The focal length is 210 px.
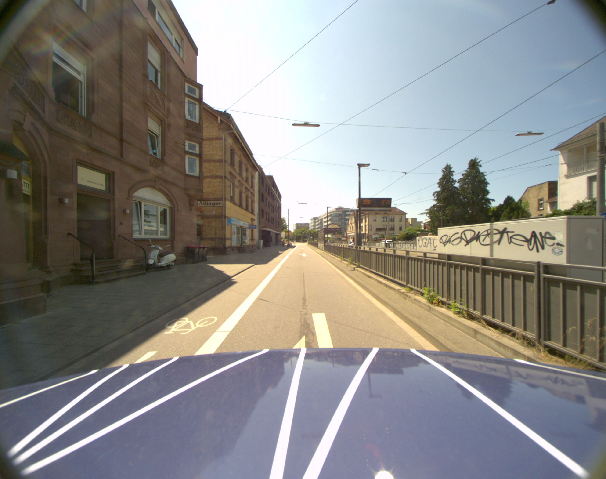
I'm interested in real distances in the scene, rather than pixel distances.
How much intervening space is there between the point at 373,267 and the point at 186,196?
11826mm

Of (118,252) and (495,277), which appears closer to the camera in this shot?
(495,277)

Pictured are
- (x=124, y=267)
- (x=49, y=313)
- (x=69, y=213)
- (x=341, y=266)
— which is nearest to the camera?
(x=49, y=313)

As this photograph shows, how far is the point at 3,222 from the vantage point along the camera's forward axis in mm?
3724

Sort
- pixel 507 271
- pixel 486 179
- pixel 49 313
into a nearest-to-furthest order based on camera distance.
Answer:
pixel 507 271
pixel 49 313
pixel 486 179

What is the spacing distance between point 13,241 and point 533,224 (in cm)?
3525

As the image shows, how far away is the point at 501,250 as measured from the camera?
8.88 ft

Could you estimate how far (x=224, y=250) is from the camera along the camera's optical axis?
20208 millimetres

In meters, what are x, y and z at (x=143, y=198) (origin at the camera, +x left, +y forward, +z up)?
(7.45, 9.88, 2.03)

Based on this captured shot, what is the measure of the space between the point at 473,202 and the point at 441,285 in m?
46.8

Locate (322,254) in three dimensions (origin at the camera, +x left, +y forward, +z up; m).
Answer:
(-1.86, 21.08, -1.21)

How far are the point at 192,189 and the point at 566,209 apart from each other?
32124 millimetres

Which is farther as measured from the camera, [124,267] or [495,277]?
[124,267]

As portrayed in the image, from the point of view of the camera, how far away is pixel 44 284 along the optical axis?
5530 millimetres

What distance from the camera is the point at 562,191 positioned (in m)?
20.2

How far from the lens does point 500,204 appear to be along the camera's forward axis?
36885 mm

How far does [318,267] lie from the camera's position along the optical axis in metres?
12.3

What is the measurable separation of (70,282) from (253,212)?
26303mm

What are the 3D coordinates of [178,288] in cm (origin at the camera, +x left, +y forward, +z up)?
(423, 718, -155)

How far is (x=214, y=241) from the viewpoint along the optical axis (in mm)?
20277

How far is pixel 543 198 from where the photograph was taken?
40507mm

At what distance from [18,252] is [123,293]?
270 cm

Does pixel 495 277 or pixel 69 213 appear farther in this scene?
pixel 69 213
